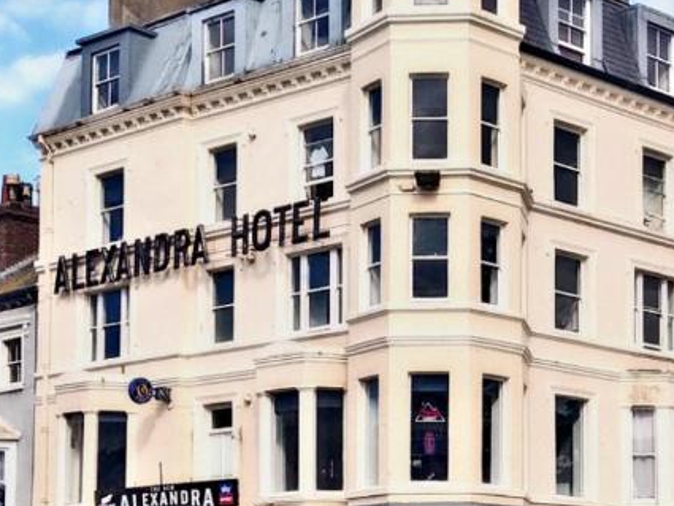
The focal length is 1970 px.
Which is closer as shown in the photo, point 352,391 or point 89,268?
point 352,391

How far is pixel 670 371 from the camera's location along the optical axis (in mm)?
43681

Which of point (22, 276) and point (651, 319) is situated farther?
point (22, 276)

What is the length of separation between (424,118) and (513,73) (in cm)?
232

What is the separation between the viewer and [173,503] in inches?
1703

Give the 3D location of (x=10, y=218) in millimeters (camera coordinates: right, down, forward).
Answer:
(-9139, -983, 56270)

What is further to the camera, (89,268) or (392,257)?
(89,268)

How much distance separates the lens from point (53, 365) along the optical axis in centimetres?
4865

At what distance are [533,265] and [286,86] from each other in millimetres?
6889

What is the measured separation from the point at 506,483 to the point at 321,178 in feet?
26.4

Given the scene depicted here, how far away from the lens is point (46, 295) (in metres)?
49.3

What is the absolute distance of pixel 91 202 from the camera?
48.5 metres

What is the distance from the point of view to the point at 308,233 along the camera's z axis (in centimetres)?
4266

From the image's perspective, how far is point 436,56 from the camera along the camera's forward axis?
1570 inches

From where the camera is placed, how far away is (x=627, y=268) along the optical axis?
43.7 metres

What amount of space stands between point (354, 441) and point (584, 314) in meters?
6.25

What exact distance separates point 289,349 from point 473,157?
6309mm

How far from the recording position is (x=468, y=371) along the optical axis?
38932 millimetres

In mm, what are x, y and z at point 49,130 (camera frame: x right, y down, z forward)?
(-7098, -3035, 49650)

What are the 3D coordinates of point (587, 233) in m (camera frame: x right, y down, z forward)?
(5.49, -0.42, 42.87)

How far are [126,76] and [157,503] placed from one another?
10.8 metres
